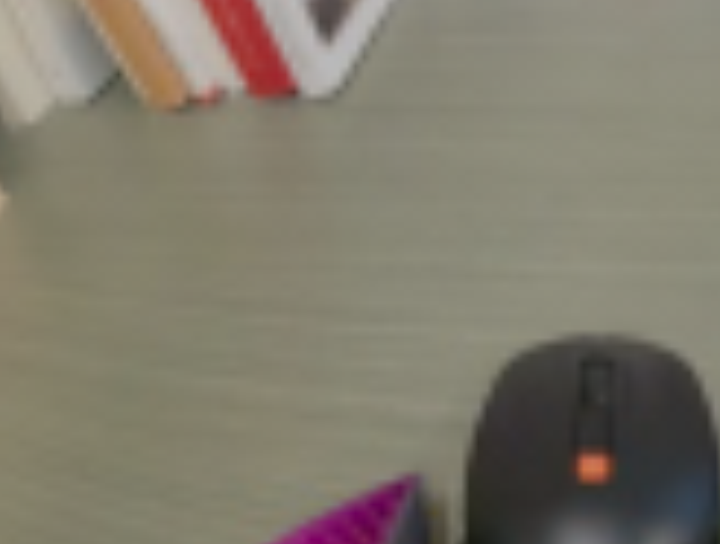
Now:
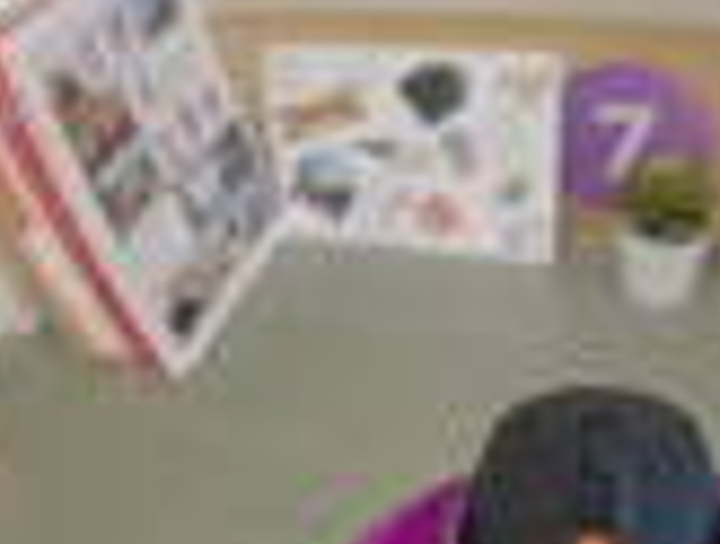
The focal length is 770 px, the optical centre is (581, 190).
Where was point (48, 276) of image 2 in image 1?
out of view
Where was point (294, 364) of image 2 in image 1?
[485, 62]
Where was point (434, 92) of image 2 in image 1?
out of view
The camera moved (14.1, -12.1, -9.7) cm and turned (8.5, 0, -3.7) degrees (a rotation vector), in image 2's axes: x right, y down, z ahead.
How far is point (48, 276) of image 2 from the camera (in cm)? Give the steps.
Same point in image 1: out of view, so can't triangulate
Depth ≈ 40.4 cm
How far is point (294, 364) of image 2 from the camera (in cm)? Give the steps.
Same point in image 1: (485, 62)
Lens distortion: too large to triangulate
Depth ≈ 46.1 cm
